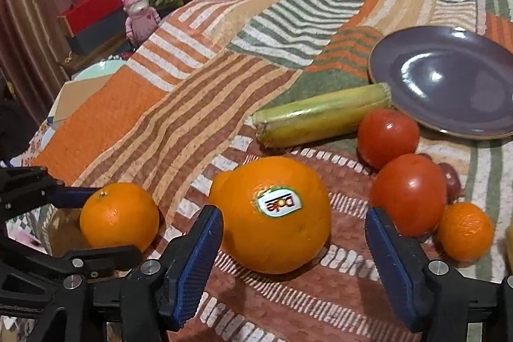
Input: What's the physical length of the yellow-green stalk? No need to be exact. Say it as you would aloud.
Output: One hundred ten millimetres.
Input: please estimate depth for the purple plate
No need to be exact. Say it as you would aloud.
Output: Two hundred sixty-eight millimetres.
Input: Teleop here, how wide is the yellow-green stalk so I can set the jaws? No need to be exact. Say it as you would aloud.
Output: Thirty-six millimetres.
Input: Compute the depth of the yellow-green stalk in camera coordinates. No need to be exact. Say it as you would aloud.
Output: Two hundred fourteen millimetres.
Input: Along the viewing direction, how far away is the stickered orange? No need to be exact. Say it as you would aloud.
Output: One hundred thirty millimetres.
